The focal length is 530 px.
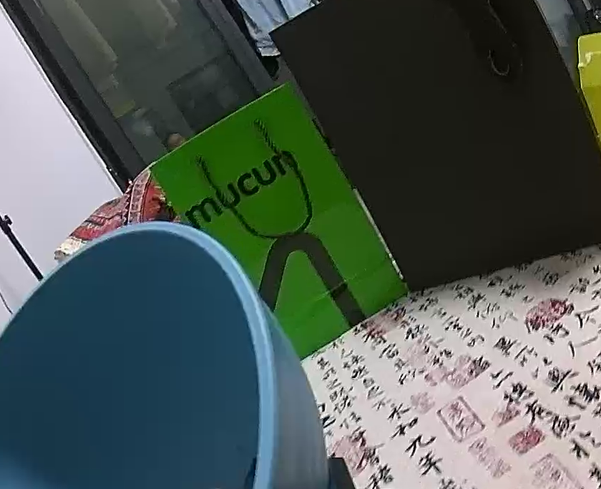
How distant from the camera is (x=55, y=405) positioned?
17.5 centimetres

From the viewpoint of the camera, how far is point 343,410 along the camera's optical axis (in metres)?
0.470

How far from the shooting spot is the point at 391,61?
0.500 metres

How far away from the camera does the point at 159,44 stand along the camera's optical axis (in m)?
1.966

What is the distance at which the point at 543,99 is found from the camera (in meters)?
0.448

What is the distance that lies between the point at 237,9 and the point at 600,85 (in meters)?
2.462

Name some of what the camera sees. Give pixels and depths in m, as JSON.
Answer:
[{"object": "black bag", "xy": [446, 130], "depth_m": 0.507}, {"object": "green bag", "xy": [274, 230], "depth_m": 0.576}, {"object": "calligraphy-print cloth", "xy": [582, 402], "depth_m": 0.322}]

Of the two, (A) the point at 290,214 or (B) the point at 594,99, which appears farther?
(A) the point at 290,214

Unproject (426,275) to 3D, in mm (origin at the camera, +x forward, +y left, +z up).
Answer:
(594, -142, -33)

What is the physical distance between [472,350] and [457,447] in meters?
0.116

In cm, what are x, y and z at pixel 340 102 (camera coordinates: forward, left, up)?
(54.4, -4.1, 14.9)

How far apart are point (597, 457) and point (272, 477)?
0.917 feet

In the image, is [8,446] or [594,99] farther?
[594,99]

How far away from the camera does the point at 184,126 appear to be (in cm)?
204.7

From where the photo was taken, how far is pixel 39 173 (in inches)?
70.34

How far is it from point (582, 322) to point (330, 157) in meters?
0.308

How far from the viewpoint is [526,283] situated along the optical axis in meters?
0.495

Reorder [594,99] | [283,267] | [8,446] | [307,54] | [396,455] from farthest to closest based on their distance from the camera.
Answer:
[283,267] → [307,54] → [594,99] → [396,455] → [8,446]
